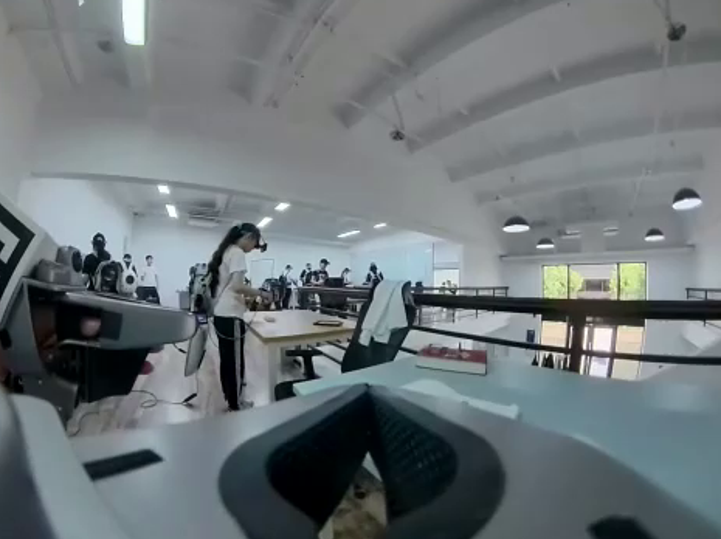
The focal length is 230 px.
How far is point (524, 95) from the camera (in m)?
2.518
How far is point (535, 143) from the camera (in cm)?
363.2
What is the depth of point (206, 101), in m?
2.122
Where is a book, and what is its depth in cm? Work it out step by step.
Position in the image: (433, 357)
Edge pixels: (417, 356), (485, 363)
Size in pixels = √((485 - 417)² + (363 - 356)²) = 68 px
Actual size ≈ 26.1 cm
Distance = focal length · actual size / size in pixels = 230 · 26.1 / 68 = 88.3 cm
